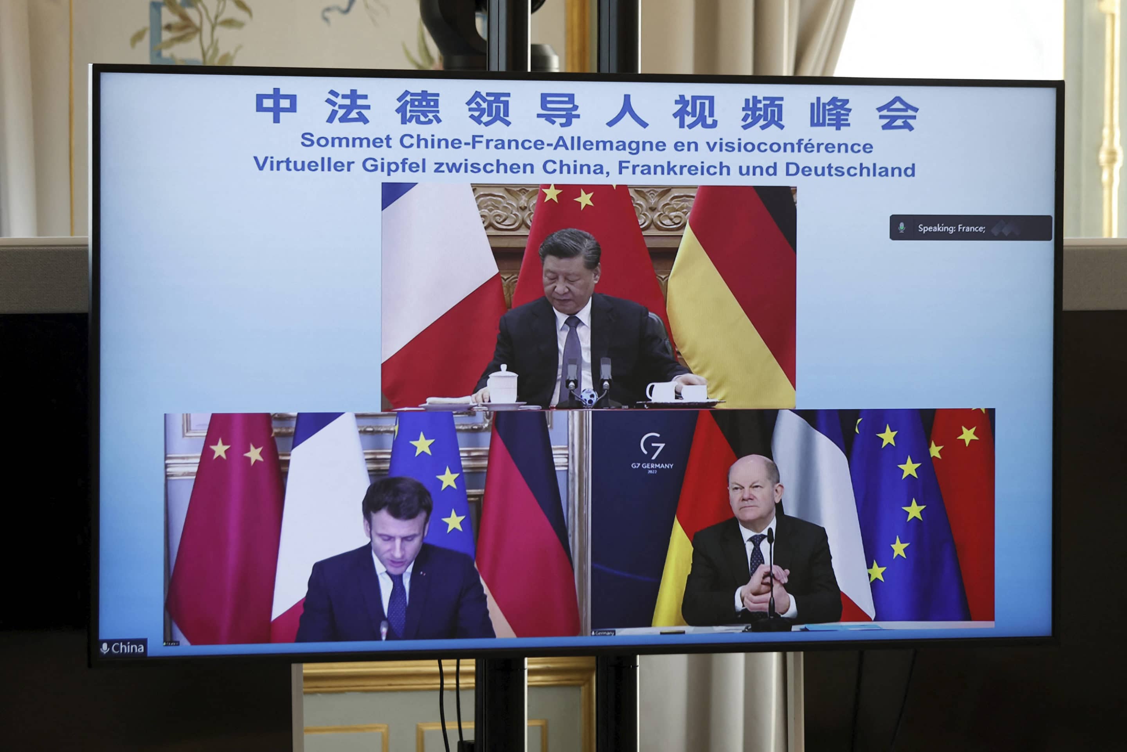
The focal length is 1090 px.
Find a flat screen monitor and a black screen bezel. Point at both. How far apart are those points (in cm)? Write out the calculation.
Flat screen monitor: at (570, 363), depth ≈ 167.1 cm
Black screen bezel: at (629, 645), depth ≈ 167.0 cm
Offset across the image ≈ 44.2 cm
Depth offset = 167.1 − 167.0 = 0.1 cm
Straight-line distance = √(offset across the image² + depth offset²) = √(44.2² + 0.1²) = 44.2 cm
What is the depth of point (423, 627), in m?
1.65
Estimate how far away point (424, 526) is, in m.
1.65
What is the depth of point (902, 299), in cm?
170.4
